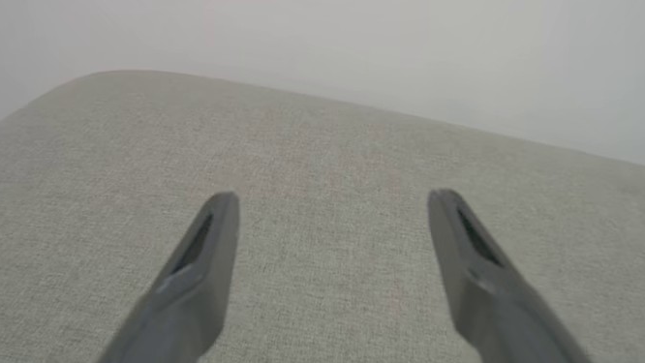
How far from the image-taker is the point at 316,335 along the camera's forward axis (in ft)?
0.831

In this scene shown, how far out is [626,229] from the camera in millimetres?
361

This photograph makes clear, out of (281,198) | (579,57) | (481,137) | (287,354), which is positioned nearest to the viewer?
(287,354)

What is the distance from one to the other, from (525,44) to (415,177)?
35.5 cm

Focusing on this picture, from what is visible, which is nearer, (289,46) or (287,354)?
(287,354)

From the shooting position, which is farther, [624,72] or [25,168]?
[624,72]

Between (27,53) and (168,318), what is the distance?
2.537 feet

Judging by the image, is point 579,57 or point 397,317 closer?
point 397,317

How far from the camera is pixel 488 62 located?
0.634 meters

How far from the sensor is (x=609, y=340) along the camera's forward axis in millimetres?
274

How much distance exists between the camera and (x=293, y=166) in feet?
1.231

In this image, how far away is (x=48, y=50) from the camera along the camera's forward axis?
0.688m

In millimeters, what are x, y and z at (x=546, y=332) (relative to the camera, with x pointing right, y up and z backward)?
(32, -21, -69)

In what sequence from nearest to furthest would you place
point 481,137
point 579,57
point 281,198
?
1. point 281,198
2. point 481,137
3. point 579,57

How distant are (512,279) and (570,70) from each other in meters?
0.655

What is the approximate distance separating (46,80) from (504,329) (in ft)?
2.615

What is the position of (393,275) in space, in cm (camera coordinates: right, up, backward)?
(4.2, -5.5, -29.1)

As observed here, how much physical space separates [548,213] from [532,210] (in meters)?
0.012

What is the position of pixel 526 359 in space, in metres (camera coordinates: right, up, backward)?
(0.028, -0.025, -0.068)

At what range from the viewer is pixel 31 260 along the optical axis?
0.273m

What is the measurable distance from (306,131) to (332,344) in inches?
8.67

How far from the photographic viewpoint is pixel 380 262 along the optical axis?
0.978 feet

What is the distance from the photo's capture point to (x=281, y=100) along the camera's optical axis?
485mm
